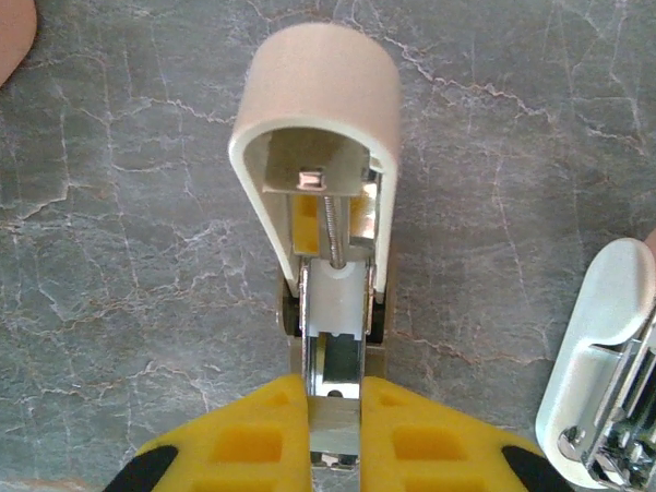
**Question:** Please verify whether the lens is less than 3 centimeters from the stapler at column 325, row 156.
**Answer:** no

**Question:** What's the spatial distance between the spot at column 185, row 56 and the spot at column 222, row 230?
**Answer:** 5.0 centimeters

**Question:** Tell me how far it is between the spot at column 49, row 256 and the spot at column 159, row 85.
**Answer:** 6.2 centimeters

